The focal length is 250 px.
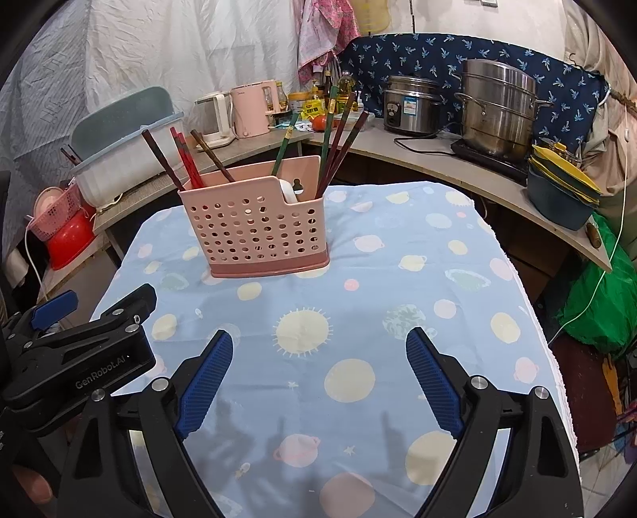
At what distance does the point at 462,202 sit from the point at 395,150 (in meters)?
0.376

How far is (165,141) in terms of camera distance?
570 mm

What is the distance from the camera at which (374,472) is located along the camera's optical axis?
0.521ft

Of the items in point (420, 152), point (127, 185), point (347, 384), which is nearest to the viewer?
point (347, 384)

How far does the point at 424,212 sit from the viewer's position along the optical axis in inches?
16.66

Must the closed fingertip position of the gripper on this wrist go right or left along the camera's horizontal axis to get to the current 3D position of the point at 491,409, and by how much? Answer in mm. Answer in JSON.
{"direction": "right", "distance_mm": 51}

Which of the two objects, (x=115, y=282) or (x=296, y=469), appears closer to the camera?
(x=296, y=469)

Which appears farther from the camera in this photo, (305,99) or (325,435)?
(305,99)

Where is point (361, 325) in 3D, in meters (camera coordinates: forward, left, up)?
(0.281, -0.048, -0.067)

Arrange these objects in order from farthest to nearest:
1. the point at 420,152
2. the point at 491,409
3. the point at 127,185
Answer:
the point at 420,152, the point at 127,185, the point at 491,409

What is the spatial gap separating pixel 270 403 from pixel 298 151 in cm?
88.7

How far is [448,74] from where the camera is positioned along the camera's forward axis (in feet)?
2.482

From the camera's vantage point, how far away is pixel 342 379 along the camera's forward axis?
236 mm

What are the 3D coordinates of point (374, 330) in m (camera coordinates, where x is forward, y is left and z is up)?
(0.274, -0.063, -0.072)

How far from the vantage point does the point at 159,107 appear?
60.2 cm

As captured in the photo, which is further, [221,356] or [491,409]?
[221,356]

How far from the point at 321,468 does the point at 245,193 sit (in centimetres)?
29.9

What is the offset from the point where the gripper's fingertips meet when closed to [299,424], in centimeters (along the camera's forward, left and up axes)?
(7.4, 2.1, -11.4)

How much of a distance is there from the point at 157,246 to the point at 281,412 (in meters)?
0.425

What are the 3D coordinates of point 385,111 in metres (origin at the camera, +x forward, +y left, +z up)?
(0.863, -0.276, 0.659)

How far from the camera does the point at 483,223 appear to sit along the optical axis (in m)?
0.393

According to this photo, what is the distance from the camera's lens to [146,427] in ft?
0.150

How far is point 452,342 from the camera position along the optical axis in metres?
0.242

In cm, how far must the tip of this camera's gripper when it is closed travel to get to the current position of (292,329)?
16.6

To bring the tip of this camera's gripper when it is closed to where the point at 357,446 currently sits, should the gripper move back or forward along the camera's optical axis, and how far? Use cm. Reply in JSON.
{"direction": "forward", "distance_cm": 5.2}

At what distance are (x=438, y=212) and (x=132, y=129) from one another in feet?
3.286

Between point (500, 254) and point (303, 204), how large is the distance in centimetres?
33.8
